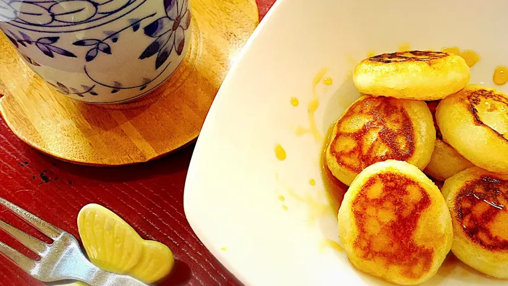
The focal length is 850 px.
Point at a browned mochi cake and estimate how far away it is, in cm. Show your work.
Position in the image: (395, 224)
Endpoints: (371, 166), (419, 282)
Span in the image = √((419 - 371)² + (282 - 166)²) = 126 px
Physical span ≈ 4.6 cm
Depth = focal length × physical span / span in the image = 850 × 4.6 / 126 = 31.0 cm
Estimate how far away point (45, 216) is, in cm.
34.1
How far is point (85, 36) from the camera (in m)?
0.302
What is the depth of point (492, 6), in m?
0.345
